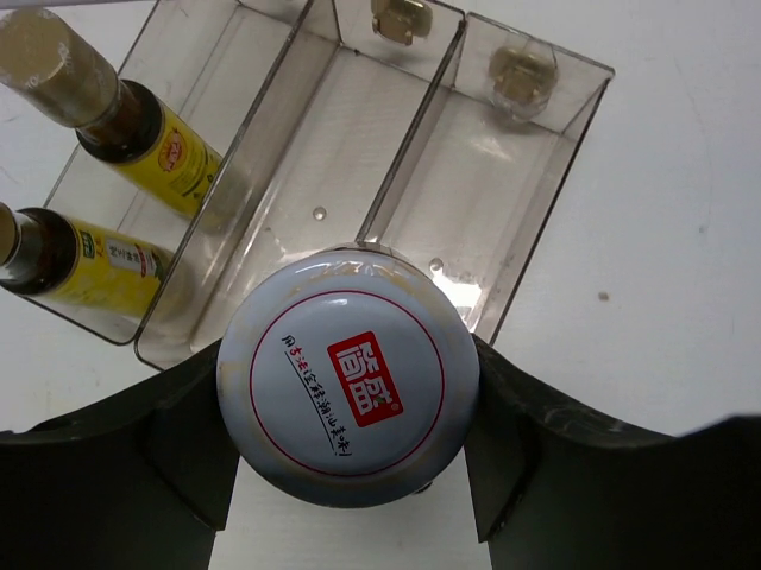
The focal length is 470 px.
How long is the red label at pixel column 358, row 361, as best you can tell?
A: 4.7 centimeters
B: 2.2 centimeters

B

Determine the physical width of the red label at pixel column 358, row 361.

1.2 centimeters

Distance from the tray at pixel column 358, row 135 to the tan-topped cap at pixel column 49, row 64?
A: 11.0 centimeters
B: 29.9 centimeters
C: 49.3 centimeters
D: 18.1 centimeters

D

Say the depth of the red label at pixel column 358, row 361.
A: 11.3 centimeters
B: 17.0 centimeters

A

